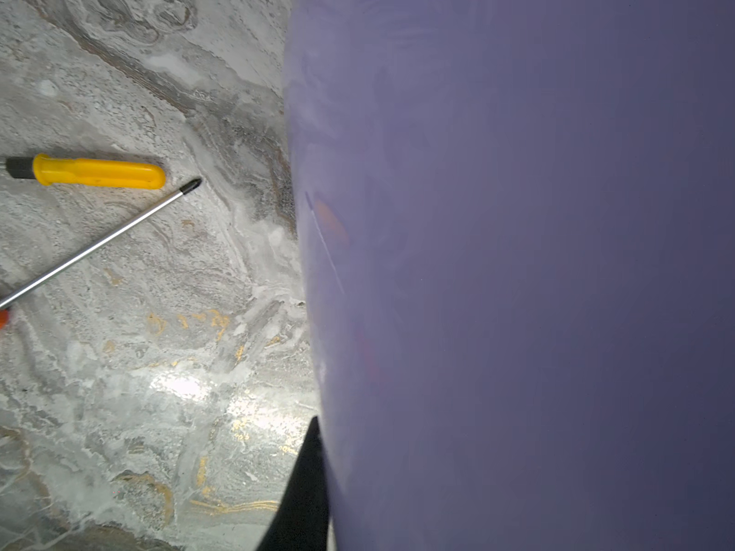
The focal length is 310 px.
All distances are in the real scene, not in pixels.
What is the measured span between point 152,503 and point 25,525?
0.082 metres

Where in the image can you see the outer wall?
(530, 287)

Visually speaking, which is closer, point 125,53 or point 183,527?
point 125,53

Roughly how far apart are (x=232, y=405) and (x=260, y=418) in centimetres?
2.4

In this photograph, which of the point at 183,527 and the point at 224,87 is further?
the point at 183,527

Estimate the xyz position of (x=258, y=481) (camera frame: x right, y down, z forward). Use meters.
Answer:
(-0.087, 0.153, 0.245)

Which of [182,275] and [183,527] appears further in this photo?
[183,527]

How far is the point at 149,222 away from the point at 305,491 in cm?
20.2

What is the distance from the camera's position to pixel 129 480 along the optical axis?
0.216 metres

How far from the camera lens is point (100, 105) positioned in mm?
185

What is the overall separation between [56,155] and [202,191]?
0.089m

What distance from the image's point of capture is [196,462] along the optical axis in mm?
229

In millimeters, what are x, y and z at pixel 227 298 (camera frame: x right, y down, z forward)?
(-104, 16, 222)

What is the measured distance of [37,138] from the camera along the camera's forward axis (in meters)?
0.175

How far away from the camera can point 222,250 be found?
21.7 centimetres

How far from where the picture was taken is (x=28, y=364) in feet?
0.614

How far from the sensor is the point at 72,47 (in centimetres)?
17.6

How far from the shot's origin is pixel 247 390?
235 millimetres

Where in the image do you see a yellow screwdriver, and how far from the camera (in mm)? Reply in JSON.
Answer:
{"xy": [96, 171], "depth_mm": 178}
